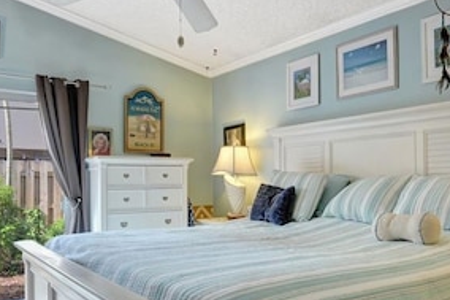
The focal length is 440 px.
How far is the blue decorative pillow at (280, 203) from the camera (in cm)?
324.6
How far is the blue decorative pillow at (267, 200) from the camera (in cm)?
342.3
